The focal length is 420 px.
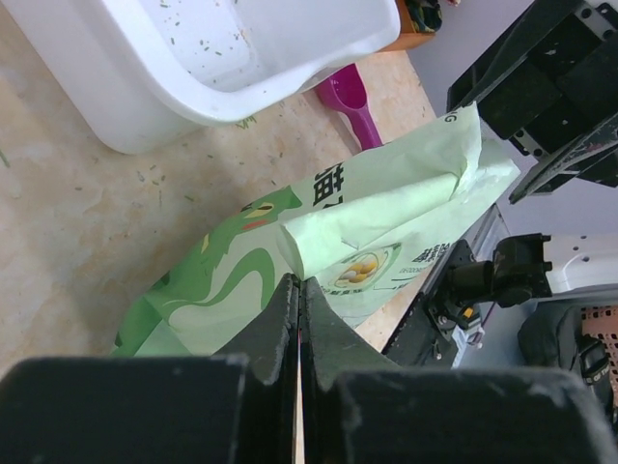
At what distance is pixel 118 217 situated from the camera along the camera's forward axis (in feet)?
1.062

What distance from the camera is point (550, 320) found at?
0.787 meters

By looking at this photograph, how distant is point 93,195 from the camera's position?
1.028 ft

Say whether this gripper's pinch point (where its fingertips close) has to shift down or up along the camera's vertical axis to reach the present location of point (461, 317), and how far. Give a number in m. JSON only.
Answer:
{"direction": "down", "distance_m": 0.112}

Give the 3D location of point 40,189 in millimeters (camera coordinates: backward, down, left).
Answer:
(-288, -30, 190)

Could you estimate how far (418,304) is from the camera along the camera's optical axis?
0.595 meters

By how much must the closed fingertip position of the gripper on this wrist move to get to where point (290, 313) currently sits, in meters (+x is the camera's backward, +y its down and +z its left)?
(0.043, 0.001, 0.002)

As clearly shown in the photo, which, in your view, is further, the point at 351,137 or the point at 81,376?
the point at 351,137

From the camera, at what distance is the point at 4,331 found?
10.07 inches

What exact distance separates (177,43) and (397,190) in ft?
1.061

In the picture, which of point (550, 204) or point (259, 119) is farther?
point (550, 204)

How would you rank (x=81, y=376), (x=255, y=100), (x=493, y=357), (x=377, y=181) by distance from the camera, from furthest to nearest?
1. (x=493, y=357)
2. (x=255, y=100)
3. (x=377, y=181)
4. (x=81, y=376)

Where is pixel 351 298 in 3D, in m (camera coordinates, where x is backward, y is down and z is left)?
(-0.212, 0.033, -0.021)

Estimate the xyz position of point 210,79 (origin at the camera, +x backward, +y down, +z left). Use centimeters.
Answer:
(-41.5, -15.3, 10.0)

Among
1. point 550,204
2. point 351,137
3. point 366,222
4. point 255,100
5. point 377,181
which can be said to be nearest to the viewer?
point 366,222

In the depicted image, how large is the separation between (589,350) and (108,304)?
2.971 ft

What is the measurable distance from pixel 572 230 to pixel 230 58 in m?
0.759

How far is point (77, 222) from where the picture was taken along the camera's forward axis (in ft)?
0.987

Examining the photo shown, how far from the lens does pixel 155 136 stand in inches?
11.69

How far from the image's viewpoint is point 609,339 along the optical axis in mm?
864

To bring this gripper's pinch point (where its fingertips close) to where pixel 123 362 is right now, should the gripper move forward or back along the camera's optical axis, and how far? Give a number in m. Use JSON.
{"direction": "back", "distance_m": 0.116}

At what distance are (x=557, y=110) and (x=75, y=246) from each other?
0.356m

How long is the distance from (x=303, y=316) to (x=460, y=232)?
147mm

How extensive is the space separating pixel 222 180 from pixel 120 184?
0.330 feet

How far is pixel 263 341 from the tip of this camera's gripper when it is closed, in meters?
0.062

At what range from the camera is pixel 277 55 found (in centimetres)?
48.5

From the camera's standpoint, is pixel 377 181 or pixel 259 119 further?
pixel 259 119
